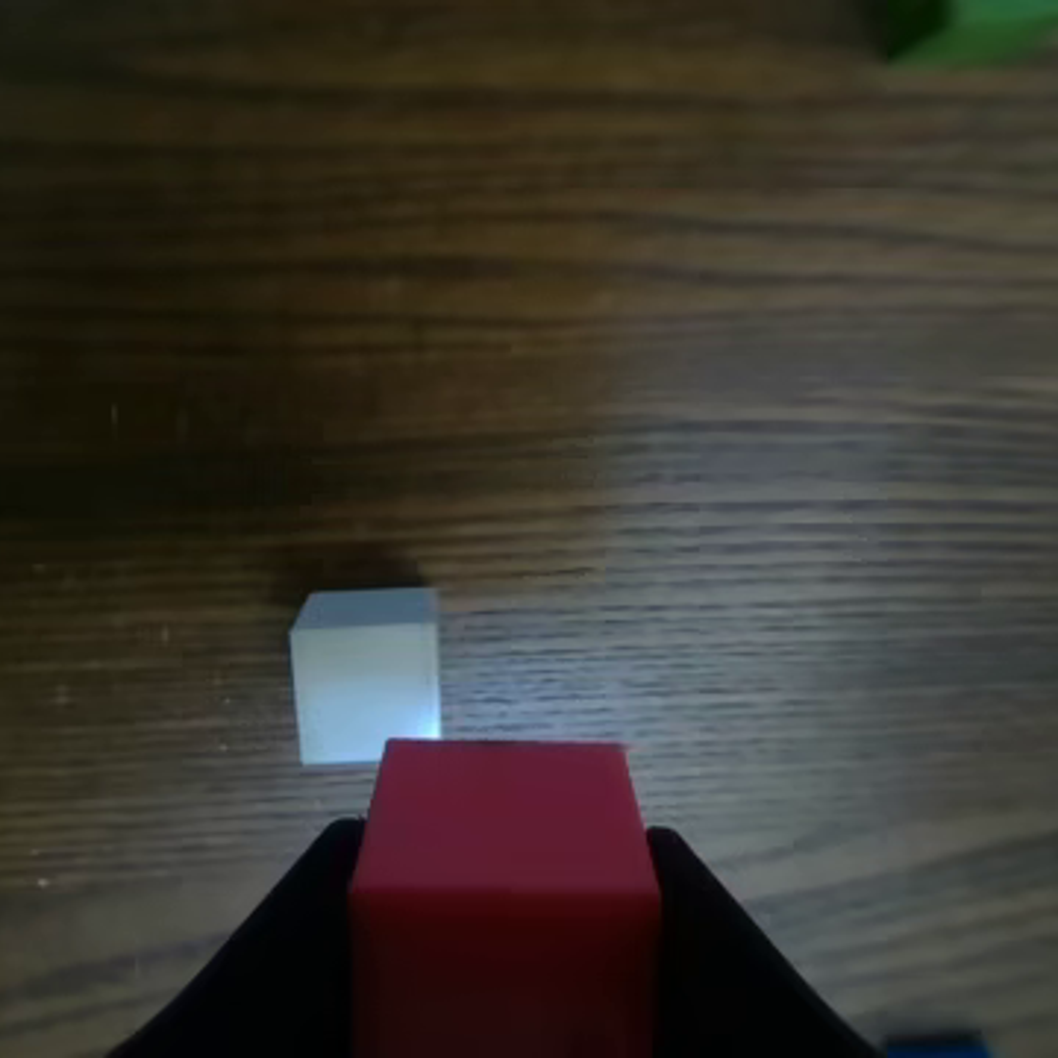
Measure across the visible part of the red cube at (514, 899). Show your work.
True size ≈ 2.5 cm
Edge pixels: (351, 899), (659, 899)
Apparent size = 659 - 351 = 308 px
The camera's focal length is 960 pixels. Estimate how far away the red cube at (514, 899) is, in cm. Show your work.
Distance from the camera = focal length * true size / apparent size = 960 * 2.5 / 308 = 7.8 cm
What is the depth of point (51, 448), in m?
0.18
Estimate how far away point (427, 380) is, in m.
0.19
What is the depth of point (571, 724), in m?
0.20
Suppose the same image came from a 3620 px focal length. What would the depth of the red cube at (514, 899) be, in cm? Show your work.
Distance from the camera = focal length * true size / apparent size = 3620 * 2.5 / 308 = 29.4 cm
